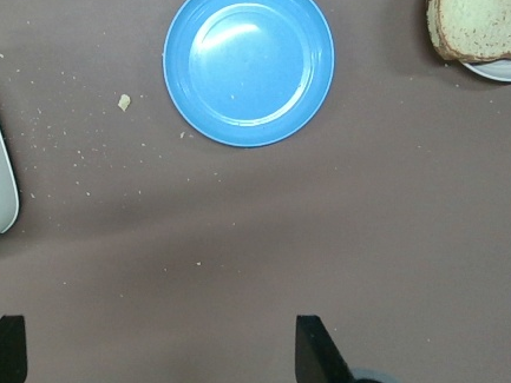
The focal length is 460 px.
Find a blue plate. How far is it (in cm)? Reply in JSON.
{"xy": [249, 47], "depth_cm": 53.9}
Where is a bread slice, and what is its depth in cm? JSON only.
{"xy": [483, 5], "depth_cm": 50.8}
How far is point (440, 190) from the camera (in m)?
0.576
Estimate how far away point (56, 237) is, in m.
0.582
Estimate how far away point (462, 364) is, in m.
0.610
